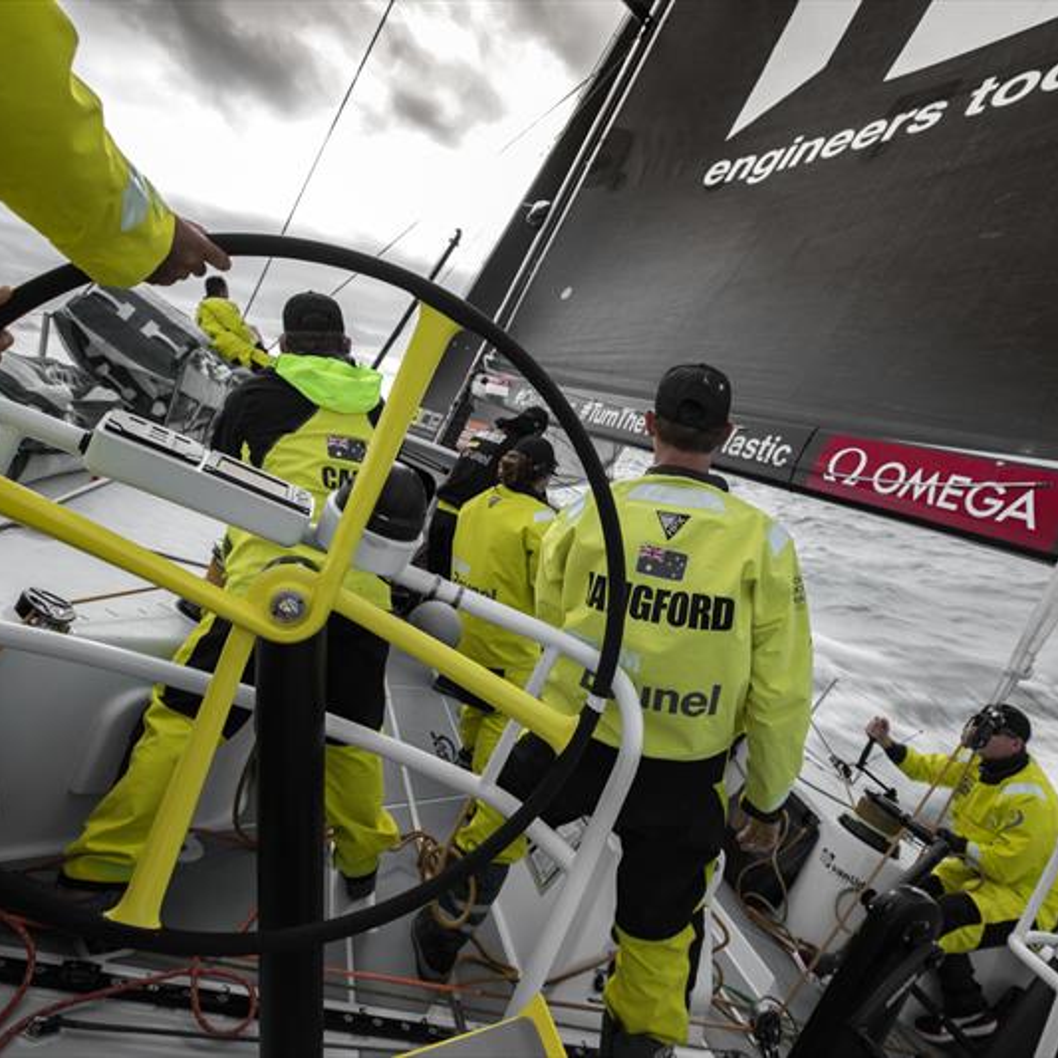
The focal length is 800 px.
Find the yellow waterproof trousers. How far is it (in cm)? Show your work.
Position in the image: (155, 775)
Opposite edges: (96, 806), (382, 802)
Size in the image = sqrt((382 - 96)^2 + (806 - 802)^2) = 286 px
Actual size: about 73.4 cm
Depth = focal length * actual size / size in the image = 800 * 73.4 / 286 = 205.3 cm
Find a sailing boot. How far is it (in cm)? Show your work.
Position in the image: (453, 924)
Opposite edges: (415, 973), (499, 864)
Size in the image = sqrt((499 - 415)^2 + (973 - 864)^2) = 138 px
Actual size: about 39.2 cm
Depth = focal length * actual size / size in the image = 800 * 39.2 / 138 = 227.2 cm
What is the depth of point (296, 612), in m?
1.04
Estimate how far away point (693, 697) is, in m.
1.91
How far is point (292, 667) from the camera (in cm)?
105.2
